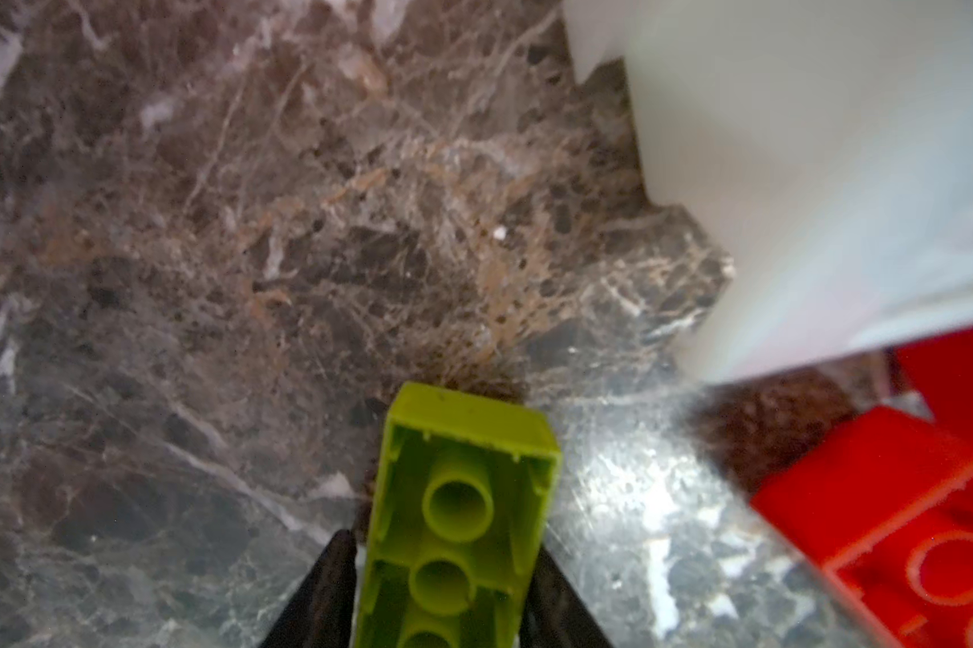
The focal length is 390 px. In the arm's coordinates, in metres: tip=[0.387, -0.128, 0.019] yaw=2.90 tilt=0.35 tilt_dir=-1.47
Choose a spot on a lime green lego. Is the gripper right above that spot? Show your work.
Lime green lego: at (420, 582)
Spot straight below the gripper: (427, 551)
Offset right in the picture: about 0.000 m
Offset up in the picture: about 0.004 m
Picture right, in the arm's axes = (cos(yaw), sin(yaw)) = (cos(2.90), sin(2.90)) = (-0.971, 0.239)
Picture up, in the arm's axes = (-sin(yaw), cos(yaw)) = (-0.239, -0.971)
Move = offset right * picture right + offset up * picture up = 0.000 * (-0.971, 0.239) + 0.004 * (-0.239, -0.971) = (-0.001, -0.004) m
Goal = tip + move = (0.387, -0.128) + (-0.001, -0.004) = (0.386, -0.132) m
Distance to move = sqrt((-0.001)^2 + (-0.004)^2) = 0.004 m
Lined up (within 0.02 m)? 0.004 < 0.02, so yes
